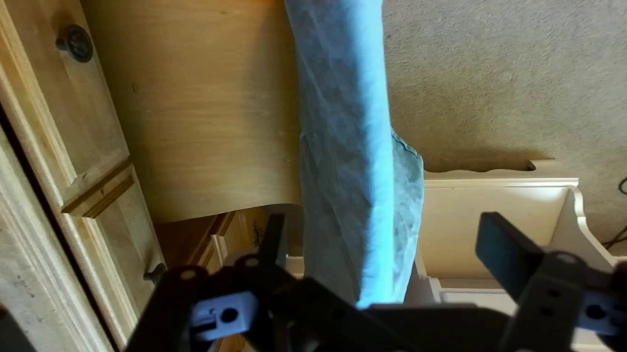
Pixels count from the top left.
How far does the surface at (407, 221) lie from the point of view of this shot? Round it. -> 36 centimeters
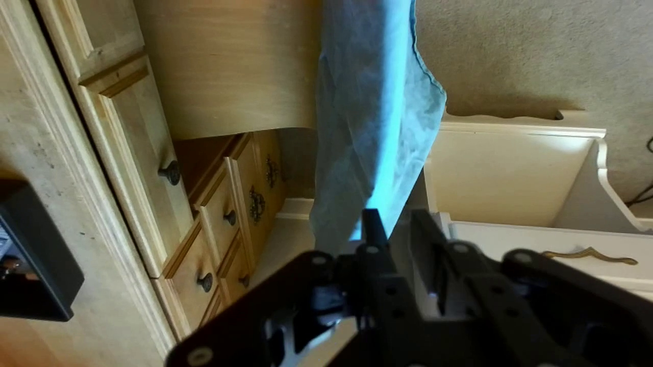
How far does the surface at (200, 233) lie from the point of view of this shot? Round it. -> 63 centimeters
